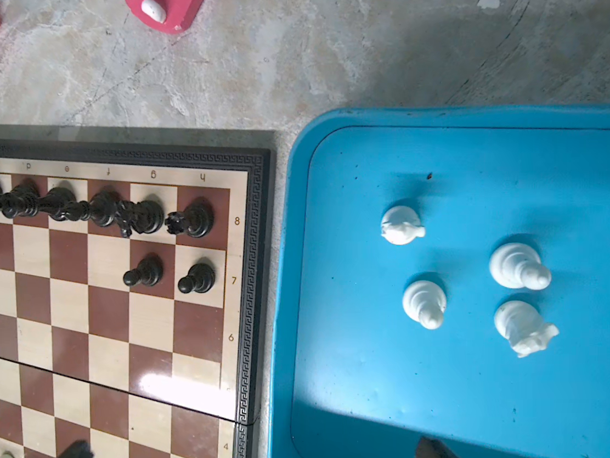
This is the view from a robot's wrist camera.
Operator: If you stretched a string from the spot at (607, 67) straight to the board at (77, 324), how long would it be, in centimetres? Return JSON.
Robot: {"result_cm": 30.2}
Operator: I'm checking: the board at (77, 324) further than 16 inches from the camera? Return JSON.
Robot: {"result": false}
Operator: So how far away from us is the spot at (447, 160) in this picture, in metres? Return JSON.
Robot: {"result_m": 0.190}
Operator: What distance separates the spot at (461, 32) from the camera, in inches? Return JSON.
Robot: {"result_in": 7.4}
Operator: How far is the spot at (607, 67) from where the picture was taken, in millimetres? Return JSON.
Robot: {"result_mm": 180}
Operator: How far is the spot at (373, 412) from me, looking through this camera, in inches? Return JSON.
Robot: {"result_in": 8.1}
